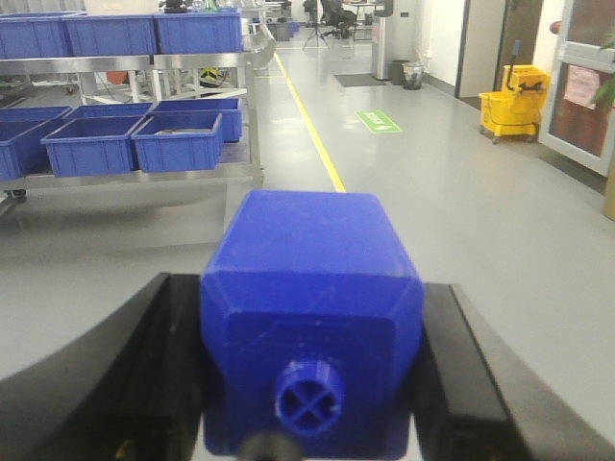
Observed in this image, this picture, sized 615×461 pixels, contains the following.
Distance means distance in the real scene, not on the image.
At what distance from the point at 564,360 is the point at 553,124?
204.1 centimetres

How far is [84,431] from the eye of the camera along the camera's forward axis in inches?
2.55

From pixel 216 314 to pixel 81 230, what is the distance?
2.557 meters

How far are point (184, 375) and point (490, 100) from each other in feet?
12.604

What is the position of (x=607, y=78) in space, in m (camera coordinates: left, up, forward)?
(-1.719, 0.721, 2.598)

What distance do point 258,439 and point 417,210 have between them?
8.296 feet

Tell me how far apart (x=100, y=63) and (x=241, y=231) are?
2087mm

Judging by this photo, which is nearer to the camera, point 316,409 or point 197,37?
point 316,409

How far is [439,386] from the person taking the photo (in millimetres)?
76

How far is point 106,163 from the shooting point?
2030 mm

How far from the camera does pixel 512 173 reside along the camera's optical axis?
9.716 ft

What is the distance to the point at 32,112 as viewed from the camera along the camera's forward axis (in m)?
2.522

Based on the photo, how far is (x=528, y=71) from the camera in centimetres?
334.0

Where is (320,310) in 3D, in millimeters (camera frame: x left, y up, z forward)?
(-5, -18, 84)

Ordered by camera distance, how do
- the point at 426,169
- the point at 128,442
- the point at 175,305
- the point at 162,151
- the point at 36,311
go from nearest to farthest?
the point at 128,442 < the point at 175,305 < the point at 36,311 < the point at 162,151 < the point at 426,169

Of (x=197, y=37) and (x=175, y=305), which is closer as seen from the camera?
(x=175, y=305)

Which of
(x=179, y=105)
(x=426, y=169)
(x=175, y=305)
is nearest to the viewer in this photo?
(x=175, y=305)

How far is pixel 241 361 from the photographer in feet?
0.283

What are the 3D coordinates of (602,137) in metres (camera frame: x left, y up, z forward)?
(-1.745, 0.409, 2.690)

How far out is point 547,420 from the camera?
0.066 meters

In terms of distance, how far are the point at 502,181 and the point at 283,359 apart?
3046mm

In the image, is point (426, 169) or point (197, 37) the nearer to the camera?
point (197, 37)

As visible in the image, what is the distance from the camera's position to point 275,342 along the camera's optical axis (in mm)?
85
